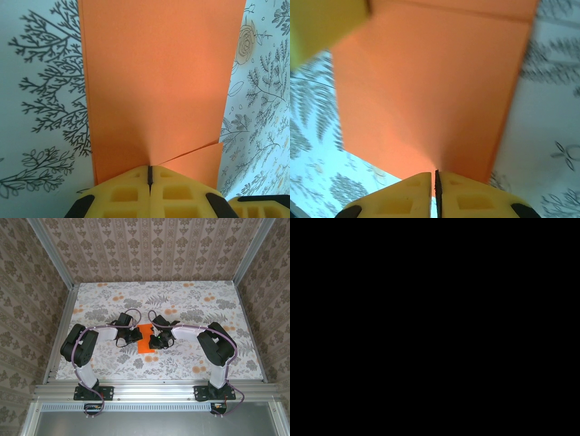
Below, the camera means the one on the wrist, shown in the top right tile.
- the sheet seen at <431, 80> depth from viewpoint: 85 millimetres
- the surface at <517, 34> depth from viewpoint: 63 millimetres
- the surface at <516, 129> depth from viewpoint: 76 millimetres
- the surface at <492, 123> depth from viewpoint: 79 millimetres
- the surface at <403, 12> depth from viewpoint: 79 millimetres
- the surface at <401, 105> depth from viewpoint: 99 millimetres
